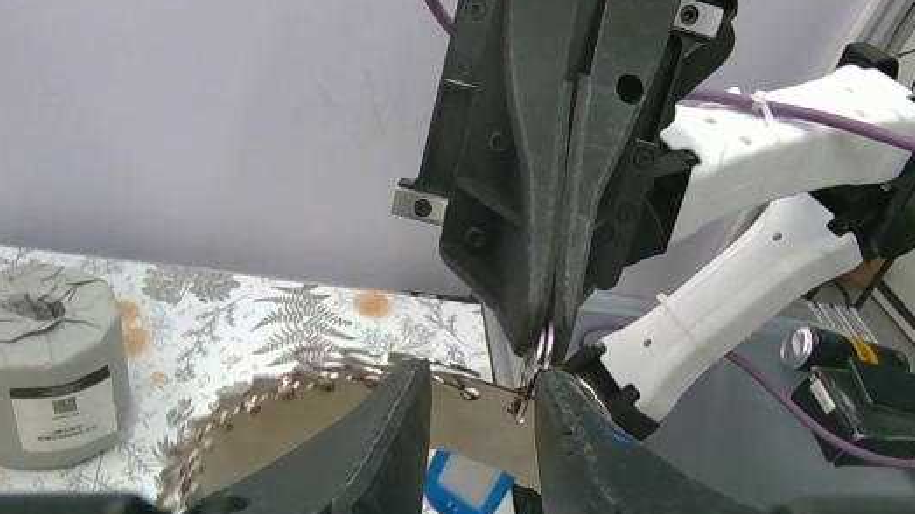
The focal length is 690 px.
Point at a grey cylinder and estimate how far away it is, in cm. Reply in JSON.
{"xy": [32, 333], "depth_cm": 45.5}
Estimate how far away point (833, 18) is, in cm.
66.4
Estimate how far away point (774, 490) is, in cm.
69.3
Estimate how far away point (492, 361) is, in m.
0.725
